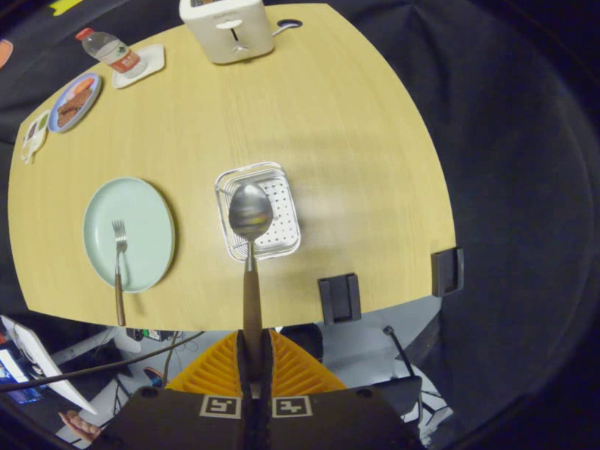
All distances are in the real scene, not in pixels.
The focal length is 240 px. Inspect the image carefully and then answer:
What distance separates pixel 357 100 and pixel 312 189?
19.0cm

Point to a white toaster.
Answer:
(228,20)

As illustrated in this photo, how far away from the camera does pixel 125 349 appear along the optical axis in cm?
110.9

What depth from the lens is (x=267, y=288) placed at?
0.324 metres

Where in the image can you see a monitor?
(40, 357)

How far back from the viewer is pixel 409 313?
3.642 ft

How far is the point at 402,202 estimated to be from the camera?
0.324 m

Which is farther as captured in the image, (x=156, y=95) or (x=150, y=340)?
(x=150, y=340)

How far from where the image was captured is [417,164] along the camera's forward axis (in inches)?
12.78

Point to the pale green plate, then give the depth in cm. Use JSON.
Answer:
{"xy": [147, 214], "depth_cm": 31.5}

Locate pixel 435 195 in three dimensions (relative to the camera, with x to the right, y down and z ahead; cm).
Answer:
(21.6, -5.3, 32.4)

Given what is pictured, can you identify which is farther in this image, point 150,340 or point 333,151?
point 150,340

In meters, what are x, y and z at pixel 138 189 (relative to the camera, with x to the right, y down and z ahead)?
(-0.253, -0.068, 0.309)

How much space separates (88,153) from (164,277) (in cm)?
34.7

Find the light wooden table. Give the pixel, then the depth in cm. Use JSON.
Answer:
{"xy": [334, 130], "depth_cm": 32.4}

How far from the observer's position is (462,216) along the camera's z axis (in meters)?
0.618

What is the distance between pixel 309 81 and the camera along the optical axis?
0.324m

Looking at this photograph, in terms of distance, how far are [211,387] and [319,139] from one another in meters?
0.342

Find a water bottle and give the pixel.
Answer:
(110, 51)

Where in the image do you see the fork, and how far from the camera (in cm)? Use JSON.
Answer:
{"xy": [120, 248], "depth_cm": 31.0}

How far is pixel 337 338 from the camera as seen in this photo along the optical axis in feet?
3.606

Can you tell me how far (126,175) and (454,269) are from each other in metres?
0.566
